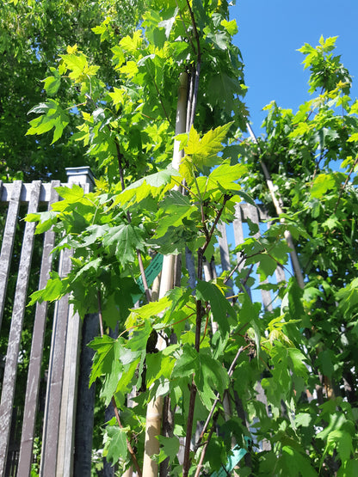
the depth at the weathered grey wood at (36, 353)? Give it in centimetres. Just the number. 221
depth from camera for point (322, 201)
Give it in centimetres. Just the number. 264
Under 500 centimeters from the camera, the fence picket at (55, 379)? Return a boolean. true
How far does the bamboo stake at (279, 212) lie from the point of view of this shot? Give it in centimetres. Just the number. 279
